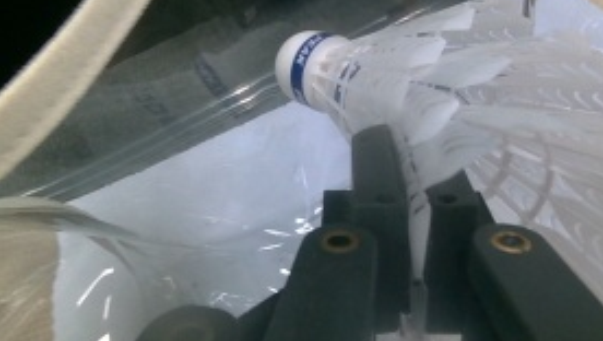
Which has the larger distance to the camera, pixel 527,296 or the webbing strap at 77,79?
webbing strap at 77,79

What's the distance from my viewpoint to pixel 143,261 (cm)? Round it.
30

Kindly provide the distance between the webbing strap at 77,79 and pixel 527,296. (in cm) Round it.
9

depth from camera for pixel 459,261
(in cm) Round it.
8

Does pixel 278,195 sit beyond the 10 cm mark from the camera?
yes

